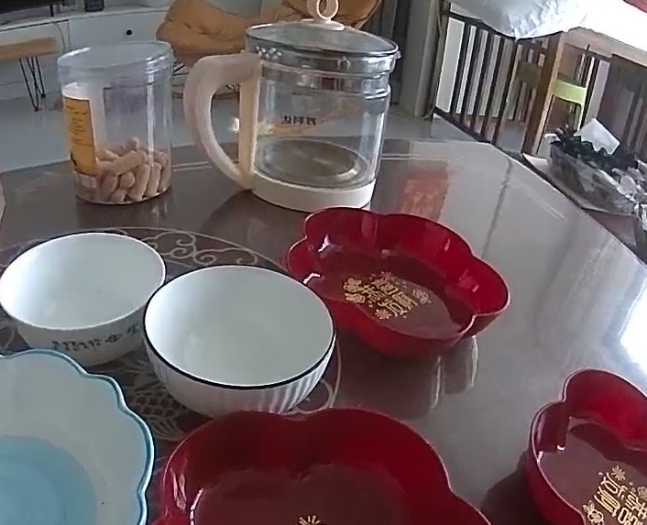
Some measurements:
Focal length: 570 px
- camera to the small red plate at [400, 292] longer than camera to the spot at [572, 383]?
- Yep
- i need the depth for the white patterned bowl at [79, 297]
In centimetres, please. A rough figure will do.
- Approximately 37 cm
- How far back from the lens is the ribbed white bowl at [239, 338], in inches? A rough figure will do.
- Approximately 14 in
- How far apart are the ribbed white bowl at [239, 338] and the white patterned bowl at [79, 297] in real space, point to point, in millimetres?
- Approximately 123 mm
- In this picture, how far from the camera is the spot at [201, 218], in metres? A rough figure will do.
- Approximately 0.54 m
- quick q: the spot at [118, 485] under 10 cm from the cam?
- Nope
